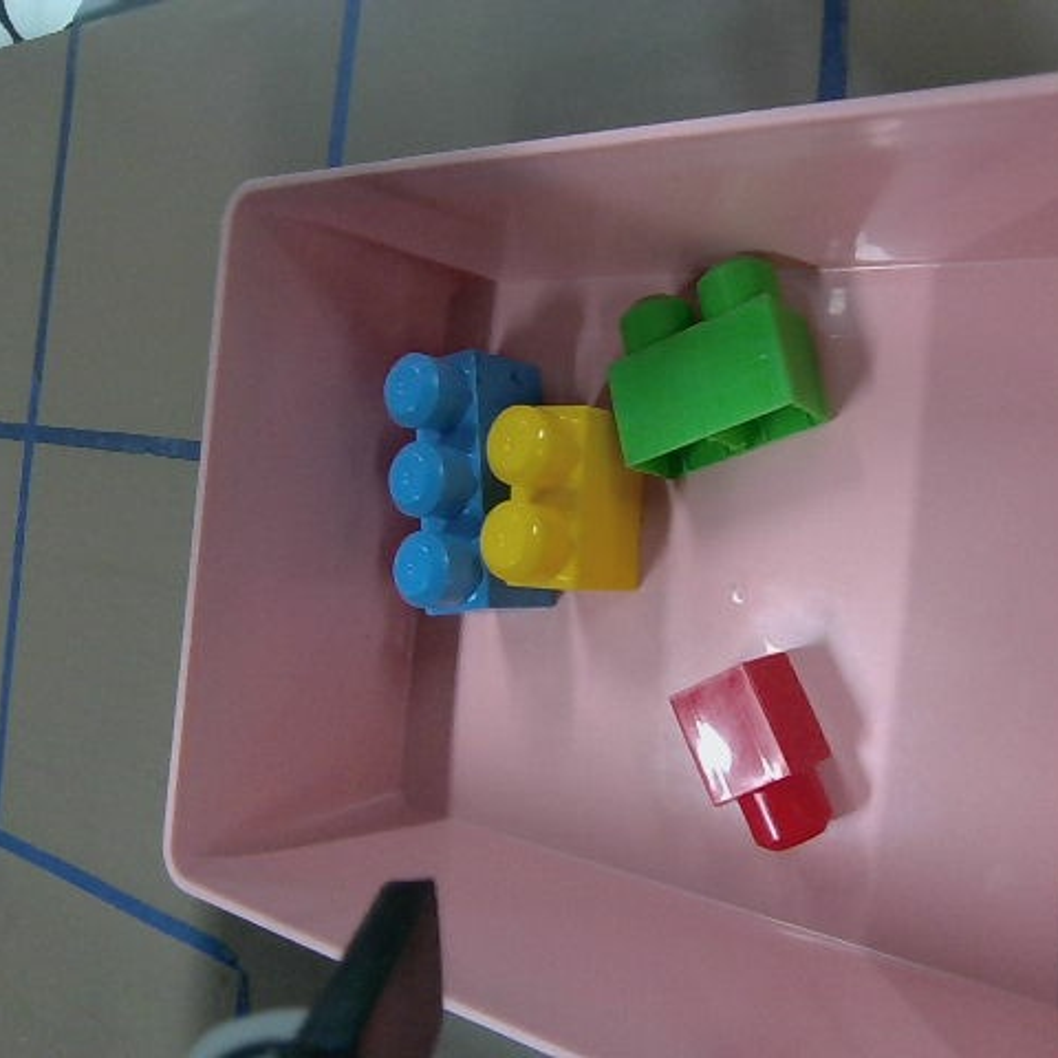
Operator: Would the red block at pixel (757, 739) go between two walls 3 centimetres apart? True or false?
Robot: false
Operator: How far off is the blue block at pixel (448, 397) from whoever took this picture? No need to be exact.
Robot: approx. 36 centimetres
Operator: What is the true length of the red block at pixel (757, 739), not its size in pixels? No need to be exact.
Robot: approx. 6 centimetres
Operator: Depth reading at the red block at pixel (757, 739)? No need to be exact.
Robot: approx. 32 centimetres
